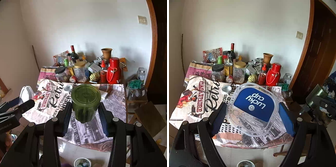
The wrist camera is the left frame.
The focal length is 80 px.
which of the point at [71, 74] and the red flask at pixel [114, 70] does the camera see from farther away The point at [71, 74]
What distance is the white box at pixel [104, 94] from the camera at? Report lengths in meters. 0.476 meters
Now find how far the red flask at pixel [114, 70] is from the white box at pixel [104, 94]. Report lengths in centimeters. 15.8 centimeters
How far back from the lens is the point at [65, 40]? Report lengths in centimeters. 75.0 centimeters
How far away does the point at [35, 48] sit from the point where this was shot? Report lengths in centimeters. 91.6 centimeters
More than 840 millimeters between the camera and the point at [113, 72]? No
